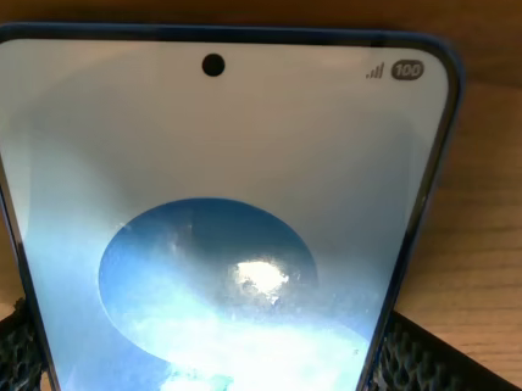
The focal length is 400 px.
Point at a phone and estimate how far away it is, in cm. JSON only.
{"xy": [214, 154], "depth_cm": 6.7}
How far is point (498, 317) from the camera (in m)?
0.091
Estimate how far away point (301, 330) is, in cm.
8.4
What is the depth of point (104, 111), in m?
0.064
